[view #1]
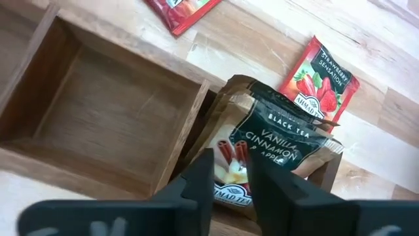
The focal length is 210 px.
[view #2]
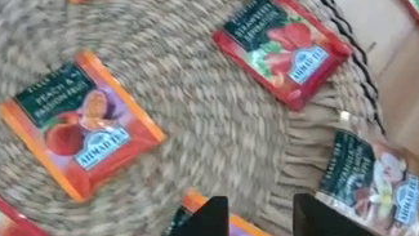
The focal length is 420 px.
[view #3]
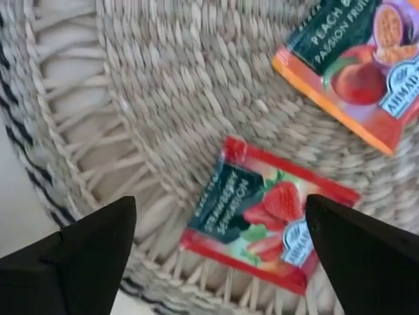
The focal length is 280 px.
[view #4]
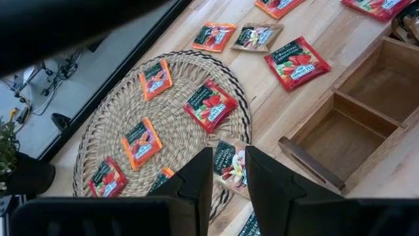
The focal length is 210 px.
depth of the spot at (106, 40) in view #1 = 104 millimetres
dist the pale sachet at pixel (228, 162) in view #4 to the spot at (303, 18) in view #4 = 259 millimetres
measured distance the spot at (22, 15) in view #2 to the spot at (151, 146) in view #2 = 124 millimetres
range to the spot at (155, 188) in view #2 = 242 millimetres
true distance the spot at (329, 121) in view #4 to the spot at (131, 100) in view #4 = 358 millimetres
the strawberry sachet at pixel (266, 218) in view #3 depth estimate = 146 millimetres
